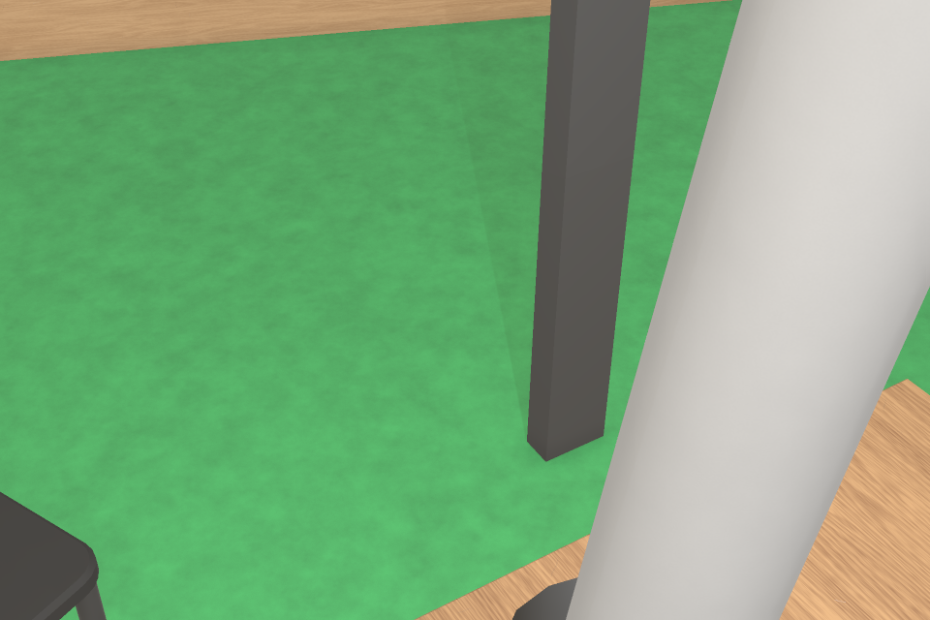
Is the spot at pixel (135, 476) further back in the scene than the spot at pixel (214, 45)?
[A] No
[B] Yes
A
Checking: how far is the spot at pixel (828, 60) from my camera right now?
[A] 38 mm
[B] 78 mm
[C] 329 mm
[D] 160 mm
C
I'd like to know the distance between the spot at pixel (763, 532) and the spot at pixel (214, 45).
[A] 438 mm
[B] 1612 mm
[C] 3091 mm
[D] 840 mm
C
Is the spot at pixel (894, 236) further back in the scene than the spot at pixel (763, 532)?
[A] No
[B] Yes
A
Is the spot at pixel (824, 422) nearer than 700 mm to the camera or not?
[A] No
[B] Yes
B
